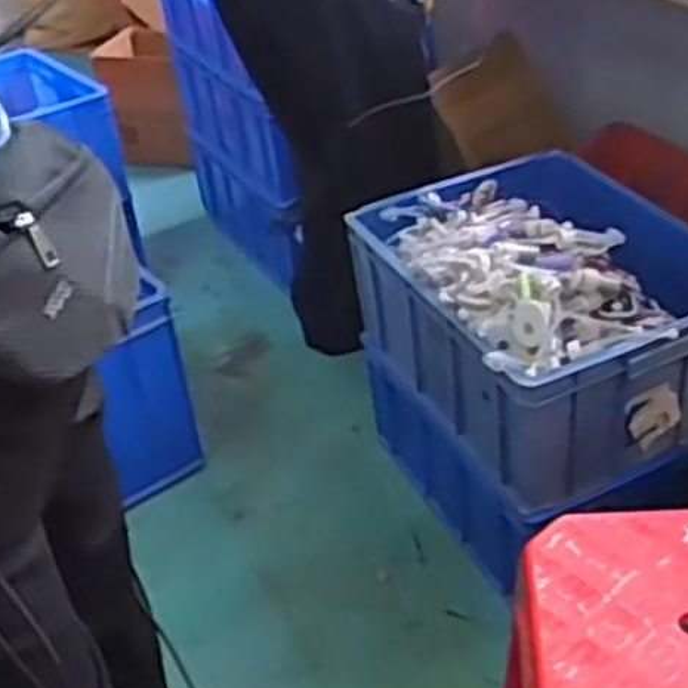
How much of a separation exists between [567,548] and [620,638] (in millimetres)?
103

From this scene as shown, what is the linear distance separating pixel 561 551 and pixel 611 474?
38.0 centimetres

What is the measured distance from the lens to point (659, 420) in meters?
1.292

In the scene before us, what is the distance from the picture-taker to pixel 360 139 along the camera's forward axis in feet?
4.947

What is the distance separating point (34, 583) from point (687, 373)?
31.79 inches

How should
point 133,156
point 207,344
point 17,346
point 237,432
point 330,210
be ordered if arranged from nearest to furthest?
point 17,346 → point 330,210 → point 237,432 → point 207,344 → point 133,156

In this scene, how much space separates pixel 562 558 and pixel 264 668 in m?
0.571

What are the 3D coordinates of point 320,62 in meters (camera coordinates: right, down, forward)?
(-0.030, -0.394, 1.459)

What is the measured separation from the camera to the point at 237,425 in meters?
1.865

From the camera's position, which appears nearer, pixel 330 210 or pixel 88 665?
pixel 88 665

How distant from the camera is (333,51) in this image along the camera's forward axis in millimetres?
1429

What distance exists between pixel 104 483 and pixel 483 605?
0.650 meters

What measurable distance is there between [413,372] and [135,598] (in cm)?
55.8

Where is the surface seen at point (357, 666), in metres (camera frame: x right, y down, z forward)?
(0.019, 0.425, 1.353)

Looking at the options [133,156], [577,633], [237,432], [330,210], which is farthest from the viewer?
[133,156]

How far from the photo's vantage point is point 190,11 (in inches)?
80.49

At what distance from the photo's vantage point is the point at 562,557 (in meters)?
0.934

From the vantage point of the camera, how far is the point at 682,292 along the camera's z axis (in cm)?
127.0

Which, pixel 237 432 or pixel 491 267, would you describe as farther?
pixel 237 432

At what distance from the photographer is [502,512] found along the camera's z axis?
1.349 meters

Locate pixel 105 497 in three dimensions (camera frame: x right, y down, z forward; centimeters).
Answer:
(-22.2, 14.6, 100.3)

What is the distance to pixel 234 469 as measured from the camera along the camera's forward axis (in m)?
1.794

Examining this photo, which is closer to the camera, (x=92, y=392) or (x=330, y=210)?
(x=92, y=392)
